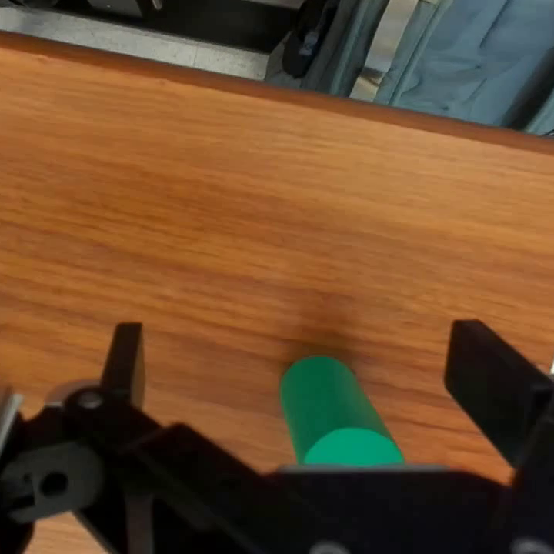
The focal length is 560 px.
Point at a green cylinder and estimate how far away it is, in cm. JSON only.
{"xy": [338, 433], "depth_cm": 17.4}
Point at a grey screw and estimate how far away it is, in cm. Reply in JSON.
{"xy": [89, 401], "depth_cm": 11.2}
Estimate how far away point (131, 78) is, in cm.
20.2
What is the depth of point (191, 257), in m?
0.214
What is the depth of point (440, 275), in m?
0.213
